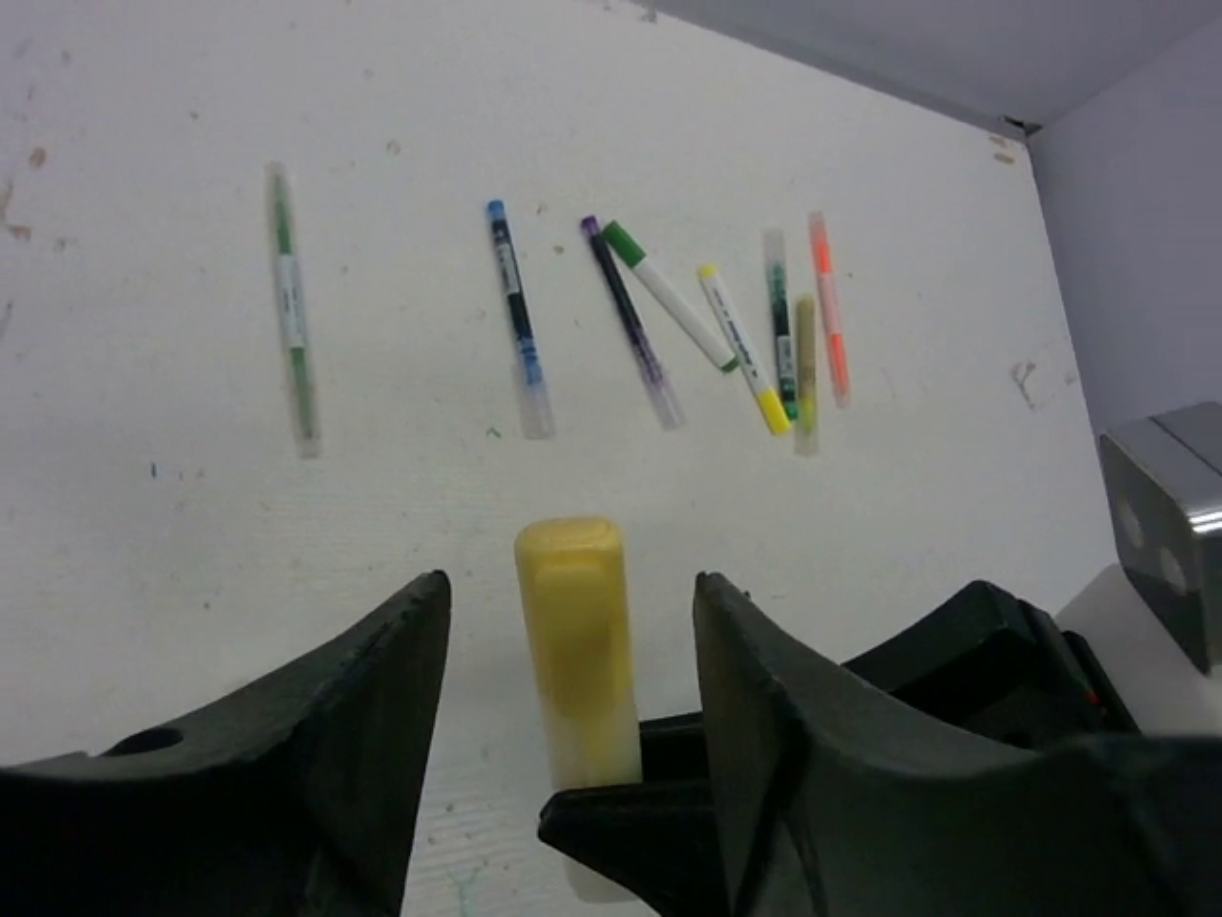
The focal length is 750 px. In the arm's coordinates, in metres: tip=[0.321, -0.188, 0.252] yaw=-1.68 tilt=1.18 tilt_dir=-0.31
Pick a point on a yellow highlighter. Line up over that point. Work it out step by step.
Yellow highlighter: pixel (569, 558)
Going straight down, the gripper lands at: (549, 596)
Error right in the image ≈ 0.003 m
Error up in the image ≈ 0.007 m
Image right, in the arm's axes = (cos(yaw), sin(yaw)) = (cos(-1.68), sin(-1.68)) = (-0.109, -0.994)
Image up, in the arm's axes = (-sin(yaw), cos(yaw)) = (0.994, -0.109)
Move = error right * image right + error up * image up = 0.003 * (-0.109, -0.994) + 0.007 * (0.994, -0.109) = (0.007, -0.004) m
Target = tip + move = (0.321, -0.188) + (0.007, -0.004) = (0.328, -0.192) m
Distance to move = sqrt(0.007^2 + (-0.004)^2) = 0.008 m
Lined up to begin with (within 0.02 m)? 0.008 < 0.02, so yes
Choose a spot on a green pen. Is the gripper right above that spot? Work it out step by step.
Green pen: pixel (281, 218)
Going straight down, the gripper lands at: (549, 596)
Error right in the image ≈ -0.066 m
Error up in the image ≈ 0.207 m
Image right, in the arm's axes = (cos(yaw), sin(yaw)) = (cos(-1.68), sin(-1.68)) = (-0.109, -0.994)
Image up, in the arm's axes = (-sin(yaw), cos(yaw)) = (0.994, -0.109)
Move = error right * image right + error up * image up = -0.066 * (-0.109, -0.994) + 0.207 * (0.994, -0.109) = (0.213, 0.043) m
Target = tip + move = (0.321, -0.188) + (0.213, 0.043) = (0.534, -0.145) m
Distance to move = sqrt(0.213^2 + 0.043^2) = 0.217 m
Lined up (within 0.02 m)? 0.217 >= 0.02, so no
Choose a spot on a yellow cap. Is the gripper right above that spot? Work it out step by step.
Yellow cap: pixel (774, 411)
Going straight down, the gripper lands at: (549, 596)
Error right in the image ≈ 0.242 m
Error up in the image ≈ 0.157 m
Image right, in the arm's axes = (cos(yaw), sin(yaw)) = (cos(-1.68), sin(-1.68)) = (-0.109, -0.994)
Image up, in the arm's axes = (-sin(yaw), cos(yaw)) = (0.994, -0.109)
Move = error right * image right + error up * image up = 0.242 * (-0.109, -0.994) + 0.157 * (0.994, -0.109) = (0.130, -0.258) m
Target = tip + move = (0.321, -0.188) + (0.130, -0.258) = (0.451, -0.446) m
Distance to move = sqrt(0.130^2 + (-0.258)^2) = 0.289 m
Lined up (within 0.02 m)? 0.289 >= 0.02, so no
